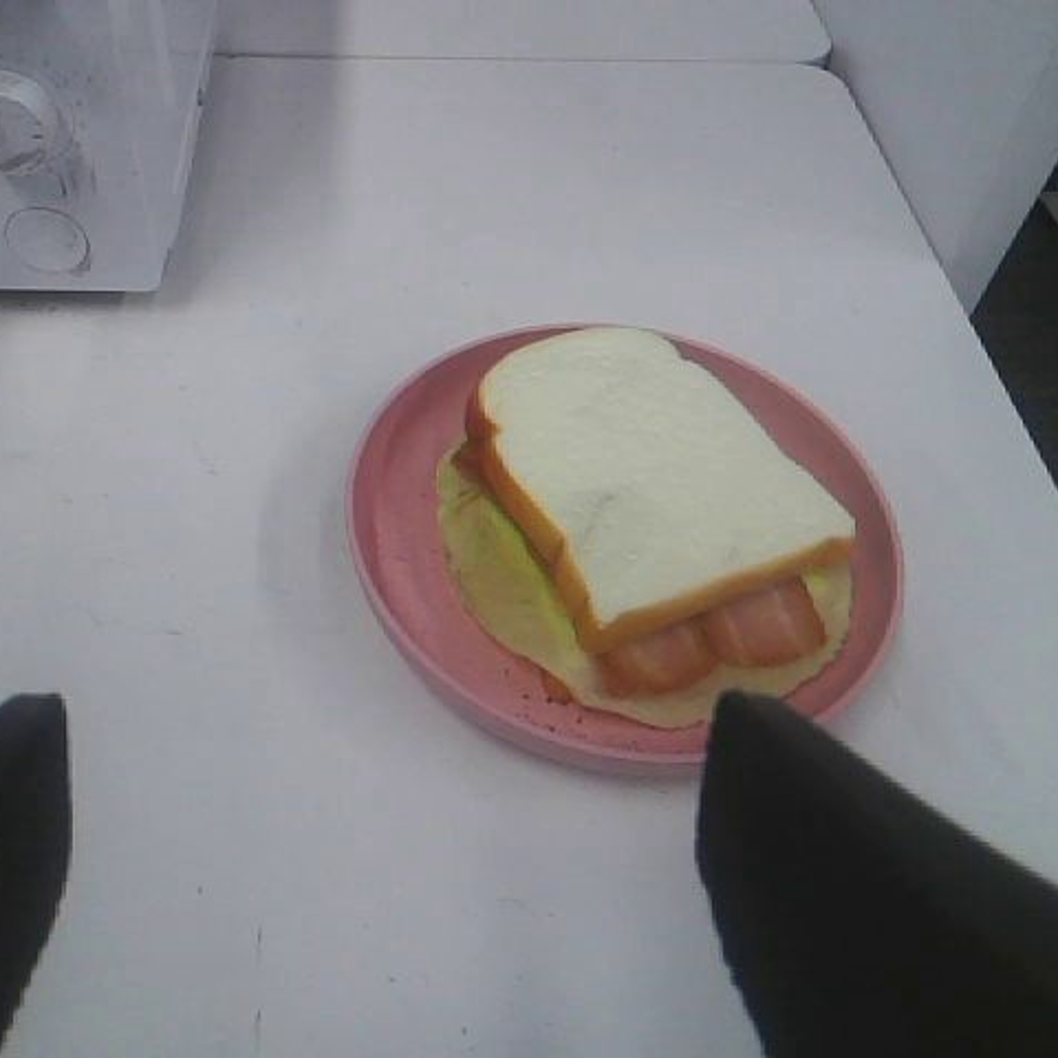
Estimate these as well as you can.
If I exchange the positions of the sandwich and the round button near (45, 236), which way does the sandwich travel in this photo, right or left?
left
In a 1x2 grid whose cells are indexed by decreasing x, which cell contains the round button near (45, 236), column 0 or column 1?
column 1
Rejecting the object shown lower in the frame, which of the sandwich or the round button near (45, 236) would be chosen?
the round button
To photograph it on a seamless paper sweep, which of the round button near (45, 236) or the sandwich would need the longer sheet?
the sandwich
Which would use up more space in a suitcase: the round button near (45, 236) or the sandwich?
the sandwich
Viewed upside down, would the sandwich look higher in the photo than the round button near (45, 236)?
yes
